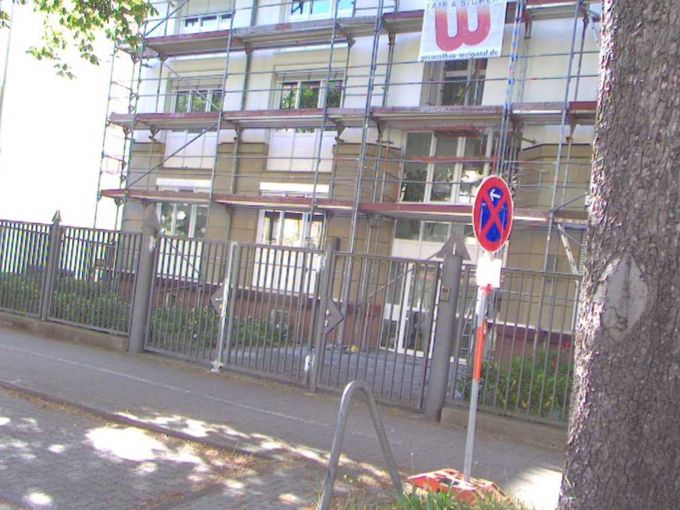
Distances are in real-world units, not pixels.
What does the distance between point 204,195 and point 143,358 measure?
10775 millimetres

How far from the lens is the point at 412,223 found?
56.0ft

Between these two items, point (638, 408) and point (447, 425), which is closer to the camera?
point (638, 408)

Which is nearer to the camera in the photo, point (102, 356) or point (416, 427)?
point (416, 427)

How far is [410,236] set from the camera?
16.9 m

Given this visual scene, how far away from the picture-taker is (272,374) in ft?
34.1

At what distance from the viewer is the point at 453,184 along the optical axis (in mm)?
15510

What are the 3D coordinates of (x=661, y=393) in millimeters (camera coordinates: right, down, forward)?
(1529, 630, 3100)

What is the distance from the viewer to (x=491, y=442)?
746 centimetres

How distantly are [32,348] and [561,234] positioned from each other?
9.48 meters

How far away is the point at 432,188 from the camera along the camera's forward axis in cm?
1589

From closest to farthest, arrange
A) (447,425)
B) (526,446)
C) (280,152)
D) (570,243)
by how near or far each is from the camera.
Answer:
(526,446) < (447,425) < (570,243) < (280,152)

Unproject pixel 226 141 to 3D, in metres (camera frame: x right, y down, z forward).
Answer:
(-3.04, -2.92, 18.41)

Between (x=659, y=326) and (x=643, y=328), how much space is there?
0.26 ft

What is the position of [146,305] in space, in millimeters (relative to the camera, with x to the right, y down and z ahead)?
(-3213, 823, 11169)

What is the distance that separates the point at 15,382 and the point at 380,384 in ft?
17.1

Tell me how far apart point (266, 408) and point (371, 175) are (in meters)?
9.00

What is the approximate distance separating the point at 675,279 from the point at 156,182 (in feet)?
59.0

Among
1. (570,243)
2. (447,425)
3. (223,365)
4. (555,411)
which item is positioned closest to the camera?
(447,425)

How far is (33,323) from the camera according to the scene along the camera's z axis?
12410mm

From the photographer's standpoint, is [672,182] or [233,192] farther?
[233,192]

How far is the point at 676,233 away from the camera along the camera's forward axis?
10.3 feet

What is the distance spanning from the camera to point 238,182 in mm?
18045
